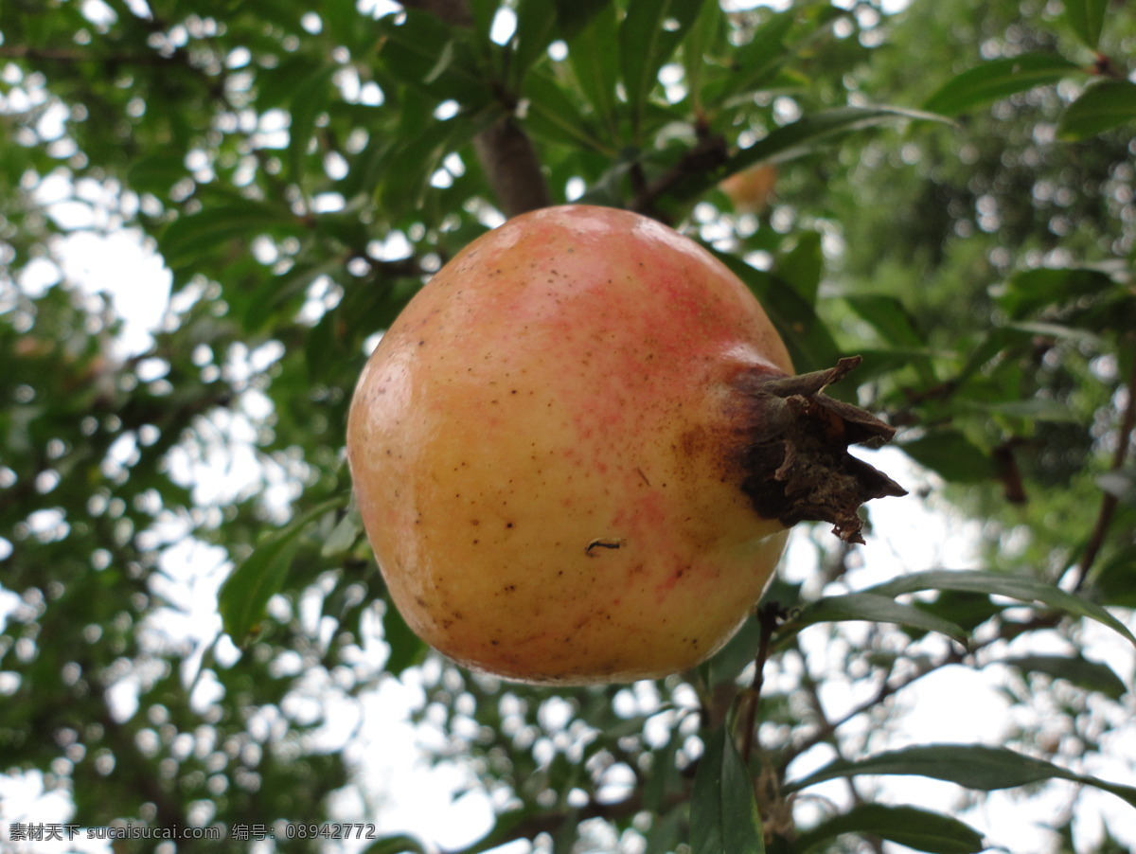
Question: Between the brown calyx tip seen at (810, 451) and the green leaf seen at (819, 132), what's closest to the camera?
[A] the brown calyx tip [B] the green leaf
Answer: [A]

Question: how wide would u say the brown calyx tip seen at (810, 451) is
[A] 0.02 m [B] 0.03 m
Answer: [B]

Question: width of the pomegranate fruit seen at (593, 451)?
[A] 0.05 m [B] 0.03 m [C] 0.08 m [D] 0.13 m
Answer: [C]

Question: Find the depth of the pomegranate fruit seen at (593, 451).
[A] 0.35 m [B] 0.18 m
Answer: [B]

